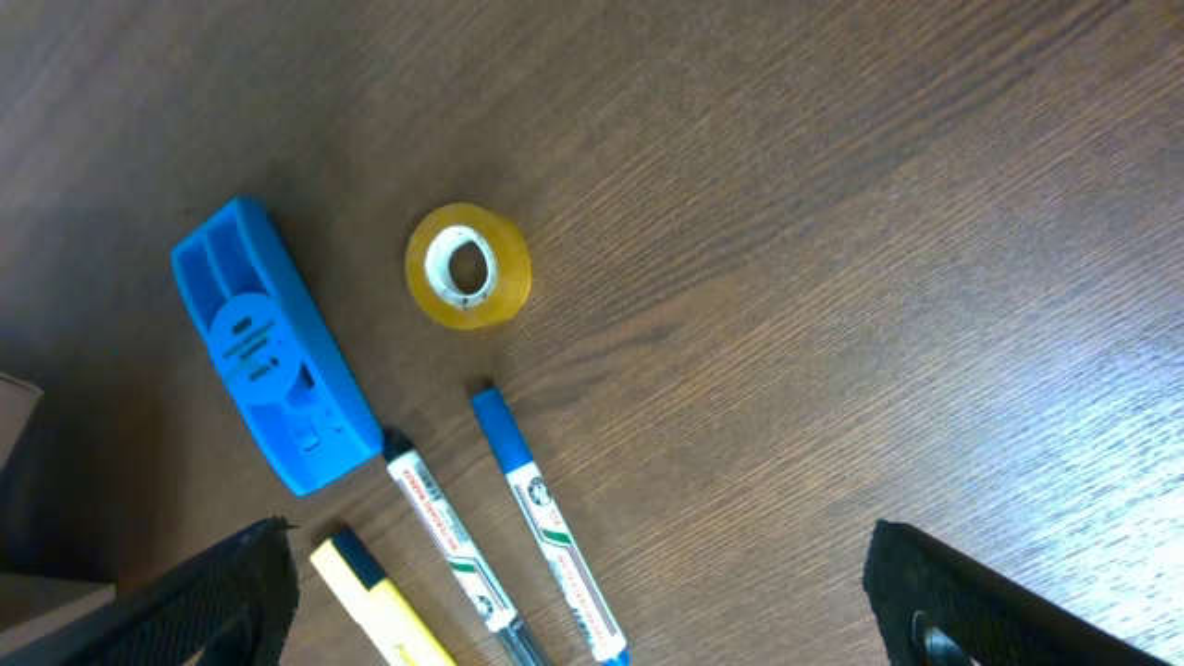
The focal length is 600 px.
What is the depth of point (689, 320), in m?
0.262
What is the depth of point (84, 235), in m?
0.352
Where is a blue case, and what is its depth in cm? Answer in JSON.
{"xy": [269, 348], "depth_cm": 28.6}
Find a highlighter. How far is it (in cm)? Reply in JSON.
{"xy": [380, 602], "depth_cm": 29.4}
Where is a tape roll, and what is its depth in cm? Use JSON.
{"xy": [468, 267], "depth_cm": 28.5}
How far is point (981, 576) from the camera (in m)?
0.073
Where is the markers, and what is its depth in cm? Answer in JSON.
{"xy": [546, 528], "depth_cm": 26.8}
